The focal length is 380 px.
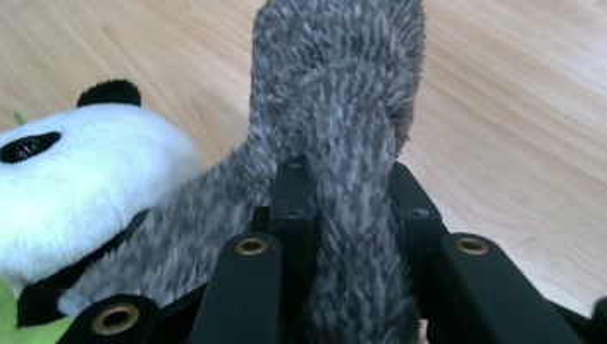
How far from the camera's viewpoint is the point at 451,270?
66mm

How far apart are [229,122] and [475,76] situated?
0.548ft

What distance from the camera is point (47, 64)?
0.31 meters

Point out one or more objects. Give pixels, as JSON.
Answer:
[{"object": "grey fuzzy cloth", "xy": [336, 114]}]

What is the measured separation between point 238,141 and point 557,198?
19.8 centimetres

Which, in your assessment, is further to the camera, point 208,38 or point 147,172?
point 208,38

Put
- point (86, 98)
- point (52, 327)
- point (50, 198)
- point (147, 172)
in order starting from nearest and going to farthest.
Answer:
point (52, 327) → point (50, 198) → point (147, 172) → point (86, 98)

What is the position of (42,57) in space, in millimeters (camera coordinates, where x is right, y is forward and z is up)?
(-220, 314, 97)

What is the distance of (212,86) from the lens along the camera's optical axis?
27.3 cm

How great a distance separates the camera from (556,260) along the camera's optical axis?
20.0 centimetres

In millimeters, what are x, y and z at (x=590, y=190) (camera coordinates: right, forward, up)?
(162, 207, -10)

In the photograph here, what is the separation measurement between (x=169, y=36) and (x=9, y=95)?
14.3 cm

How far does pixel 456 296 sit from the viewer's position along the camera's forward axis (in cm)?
6.2

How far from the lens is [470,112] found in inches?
9.16

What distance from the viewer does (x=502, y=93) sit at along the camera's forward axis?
0.762 ft

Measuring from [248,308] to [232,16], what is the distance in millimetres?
278

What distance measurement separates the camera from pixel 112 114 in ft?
0.60
